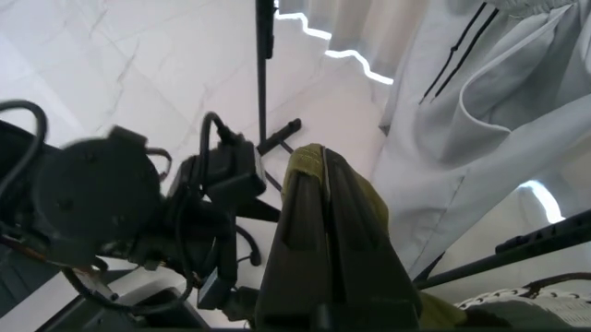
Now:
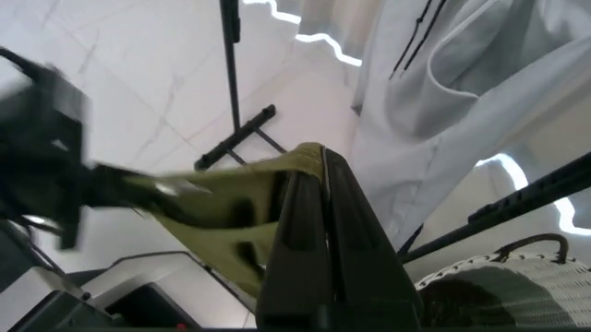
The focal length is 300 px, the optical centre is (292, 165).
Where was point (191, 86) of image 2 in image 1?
[221, 96]
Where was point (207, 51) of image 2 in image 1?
[238, 63]
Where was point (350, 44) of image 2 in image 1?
[379, 62]
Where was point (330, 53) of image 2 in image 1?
[358, 69]
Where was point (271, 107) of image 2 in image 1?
[297, 121]
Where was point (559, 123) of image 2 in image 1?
out of view
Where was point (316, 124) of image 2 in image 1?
[340, 139]
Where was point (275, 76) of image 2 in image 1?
[303, 90]
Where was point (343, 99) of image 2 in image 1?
[369, 116]
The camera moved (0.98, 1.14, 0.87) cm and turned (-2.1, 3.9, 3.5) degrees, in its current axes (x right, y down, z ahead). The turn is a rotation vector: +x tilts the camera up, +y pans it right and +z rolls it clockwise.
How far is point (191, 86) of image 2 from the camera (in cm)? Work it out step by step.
Match in image 1: (221, 96)
Lens distortion: small
Without the rotation = (221, 96) rotated by (2.1, -3.9, -3.5) degrees = (194, 88)
Parallax in x = 194 - 191 = 3 px, too small to triangulate
Depth by eye: about 126.9 cm
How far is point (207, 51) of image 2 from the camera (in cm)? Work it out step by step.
Match in image 1: (238, 63)
Lens distortion: small
Without the rotation = (238, 63) rotated by (2.1, -3.9, -3.5) degrees = (209, 53)
Parallax in x = 209 - 207 = 2 px, too small to triangulate
Depth by eye: about 137.8 cm
